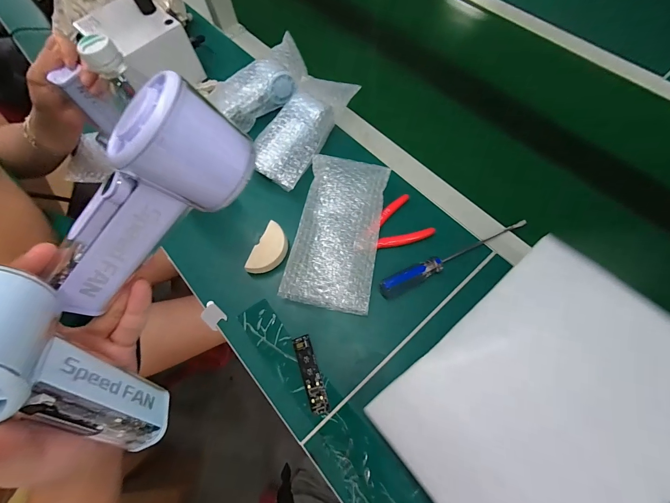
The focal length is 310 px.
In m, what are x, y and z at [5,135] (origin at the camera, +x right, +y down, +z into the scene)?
(-0.572, -0.201, 0.534)

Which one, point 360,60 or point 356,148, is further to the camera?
point 360,60

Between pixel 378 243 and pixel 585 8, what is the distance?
6.005 ft

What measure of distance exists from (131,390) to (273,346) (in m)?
0.198

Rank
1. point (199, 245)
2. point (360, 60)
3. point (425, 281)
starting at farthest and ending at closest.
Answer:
point (360, 60), point (199, 245), point (425, 281)

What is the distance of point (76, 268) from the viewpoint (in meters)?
0.177

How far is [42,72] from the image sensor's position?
1.306 feet

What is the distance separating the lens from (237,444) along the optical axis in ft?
2.991

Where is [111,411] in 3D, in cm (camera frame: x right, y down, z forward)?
(-13.9, 9.9, 19.0)

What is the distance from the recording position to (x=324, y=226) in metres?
0.405

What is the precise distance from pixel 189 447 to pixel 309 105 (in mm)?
871

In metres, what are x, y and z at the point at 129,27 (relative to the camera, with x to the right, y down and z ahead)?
(-0.366, -0.397, 0.546)

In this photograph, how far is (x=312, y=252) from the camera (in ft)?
1.308

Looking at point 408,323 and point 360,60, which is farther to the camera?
point 360,60

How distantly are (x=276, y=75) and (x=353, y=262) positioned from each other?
35.4 cm

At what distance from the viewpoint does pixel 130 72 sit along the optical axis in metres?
0.491

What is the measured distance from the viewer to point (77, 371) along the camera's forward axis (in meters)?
0.174

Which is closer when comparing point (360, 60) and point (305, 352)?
point (305, 352)

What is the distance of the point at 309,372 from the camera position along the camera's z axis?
1.226ft

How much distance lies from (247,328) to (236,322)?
0.018 m

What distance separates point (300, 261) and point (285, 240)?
0.155ft

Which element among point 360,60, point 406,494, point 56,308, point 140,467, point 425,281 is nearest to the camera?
point 56,308

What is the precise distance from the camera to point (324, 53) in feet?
3.450
